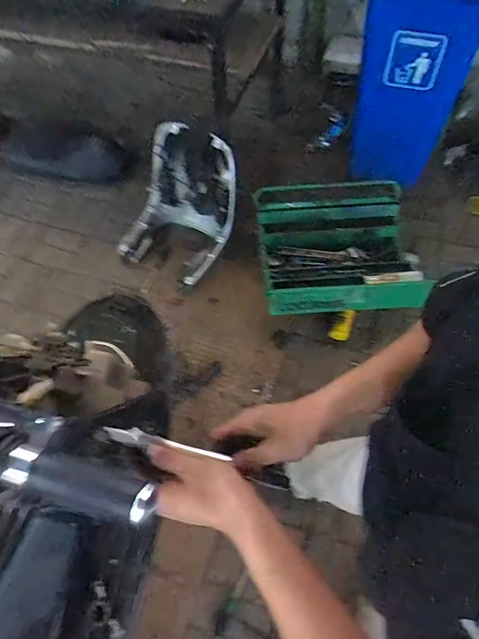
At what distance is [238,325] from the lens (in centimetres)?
162.2

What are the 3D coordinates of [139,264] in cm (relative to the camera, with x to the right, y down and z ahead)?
(-41.9, -23.3, 178.3)

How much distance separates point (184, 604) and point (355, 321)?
1023mm

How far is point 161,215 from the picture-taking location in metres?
1.850

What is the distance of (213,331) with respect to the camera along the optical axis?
1.598m

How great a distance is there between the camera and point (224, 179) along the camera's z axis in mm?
1625

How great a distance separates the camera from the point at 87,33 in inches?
60.66

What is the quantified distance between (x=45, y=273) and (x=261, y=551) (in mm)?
1648

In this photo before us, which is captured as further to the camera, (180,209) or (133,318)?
(180,209)

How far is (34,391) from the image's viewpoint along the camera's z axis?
0.566 meters

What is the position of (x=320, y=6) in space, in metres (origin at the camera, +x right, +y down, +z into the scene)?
(0.276, -1.062, 1.437)

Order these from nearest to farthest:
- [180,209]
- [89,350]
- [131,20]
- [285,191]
[89,350]
[131,20]
[285,191]
[180,209]

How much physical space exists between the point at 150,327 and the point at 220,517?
2.647 feet

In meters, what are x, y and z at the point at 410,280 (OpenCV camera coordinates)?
(0.570, -0.131, 1.408)

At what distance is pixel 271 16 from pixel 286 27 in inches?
2.66

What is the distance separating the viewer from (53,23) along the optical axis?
5.035ft

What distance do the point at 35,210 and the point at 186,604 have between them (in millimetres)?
1809

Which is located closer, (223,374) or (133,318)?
(133,318)

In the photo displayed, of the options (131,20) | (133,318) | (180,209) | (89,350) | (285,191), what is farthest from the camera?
(180,209)

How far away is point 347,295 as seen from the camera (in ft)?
4.633

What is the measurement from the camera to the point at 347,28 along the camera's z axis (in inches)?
61.00

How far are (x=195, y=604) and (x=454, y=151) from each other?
1945mm

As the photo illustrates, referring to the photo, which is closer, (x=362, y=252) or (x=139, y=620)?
(x=139, y=620)
